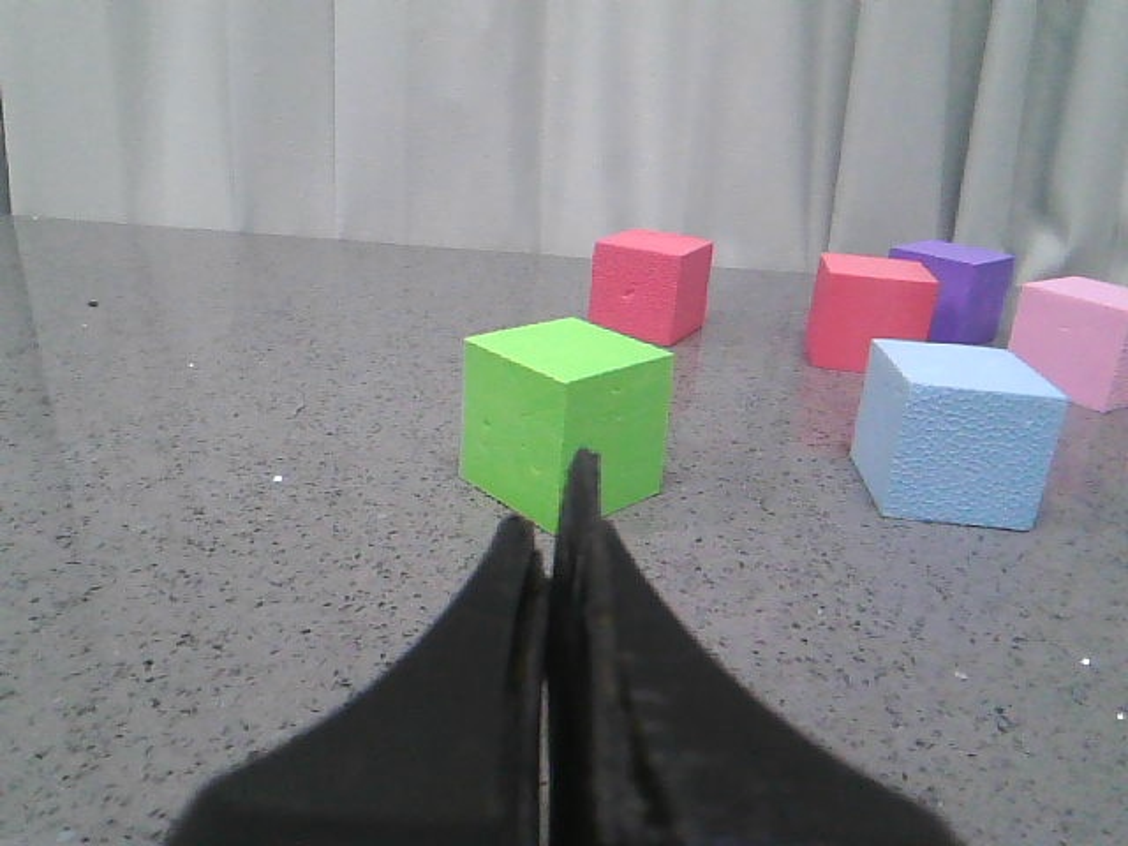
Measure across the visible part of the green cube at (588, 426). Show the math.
Actual span ≈ 8.3 cm
Endpoints: (463, 422), (669, 429)
Span in the image = sqrt((669 - 463)^2 + (429 - 422)^2) = 206 px
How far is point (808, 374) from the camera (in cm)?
51.6
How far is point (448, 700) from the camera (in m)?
0.073
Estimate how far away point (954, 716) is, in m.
0.245
